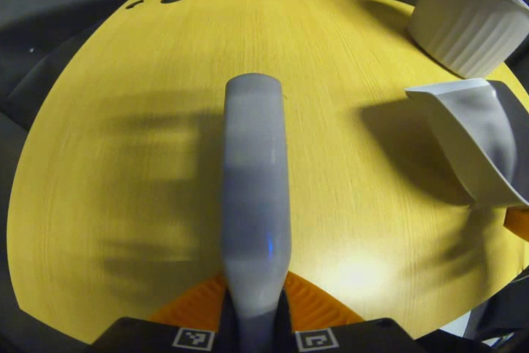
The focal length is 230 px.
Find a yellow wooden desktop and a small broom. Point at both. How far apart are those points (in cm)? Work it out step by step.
Yellow wooden desktop: pixel (134, 154), depth ≈ 20.0 cm
Small broom: pixel (256, 190), depth ≈ 10.8 cm
Offset across the image ≈ 11.8 cm
Depth offset = 20.0 − 10.8 = 9.2 cm
Straight-line distance = √(offset across the image² + depth offset²) = √(11.8² + 9.2²) = 15.0 cm
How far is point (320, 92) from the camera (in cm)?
22.8
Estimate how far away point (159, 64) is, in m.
0.250
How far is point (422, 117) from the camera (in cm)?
21.7
